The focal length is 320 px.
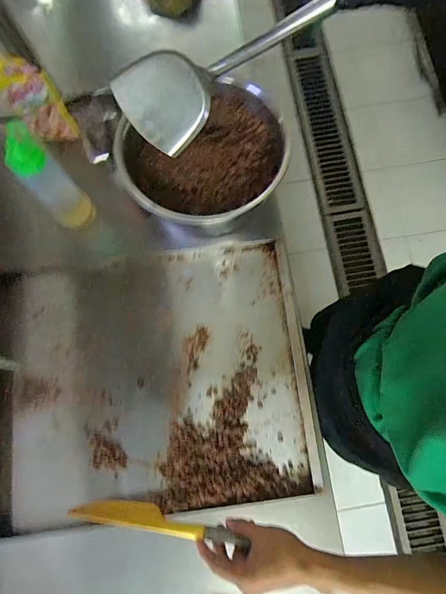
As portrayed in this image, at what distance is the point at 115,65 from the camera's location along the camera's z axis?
3.844 feet

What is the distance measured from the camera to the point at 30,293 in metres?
0.748

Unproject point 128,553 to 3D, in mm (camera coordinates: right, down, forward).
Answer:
(-178, 491, 577)

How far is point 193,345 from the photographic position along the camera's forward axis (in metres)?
0.674

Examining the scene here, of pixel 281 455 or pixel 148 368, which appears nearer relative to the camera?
pixel 281 455

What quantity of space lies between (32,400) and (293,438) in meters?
0.530

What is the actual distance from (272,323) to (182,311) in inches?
7.60

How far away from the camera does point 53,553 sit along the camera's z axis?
558 millimetres

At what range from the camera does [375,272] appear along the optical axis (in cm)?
155.4

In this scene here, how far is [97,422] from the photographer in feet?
2.122

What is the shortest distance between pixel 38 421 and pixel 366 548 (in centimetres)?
126.4

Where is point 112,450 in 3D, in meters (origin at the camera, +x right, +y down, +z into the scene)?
(-0.215, 0.305, 0.622)

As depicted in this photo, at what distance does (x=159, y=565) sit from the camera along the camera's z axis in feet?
1.891

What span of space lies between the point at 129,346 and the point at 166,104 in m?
0.446

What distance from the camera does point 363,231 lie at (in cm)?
164.5

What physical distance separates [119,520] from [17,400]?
357 mm

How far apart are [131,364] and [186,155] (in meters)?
0.440

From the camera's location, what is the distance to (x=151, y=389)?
663mm

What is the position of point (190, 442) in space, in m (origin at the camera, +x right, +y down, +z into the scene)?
(-0.063, 0.286, 0.606)

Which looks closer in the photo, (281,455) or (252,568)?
(252,568)

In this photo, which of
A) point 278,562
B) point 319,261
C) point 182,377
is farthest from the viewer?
point 319,261

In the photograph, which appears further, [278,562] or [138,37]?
[138,37]

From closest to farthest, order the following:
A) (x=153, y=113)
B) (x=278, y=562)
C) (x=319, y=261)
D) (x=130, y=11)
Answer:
(x=278, y=562) < (x=153, y=113) < (x=130, y=11) < (x=319, y=261)
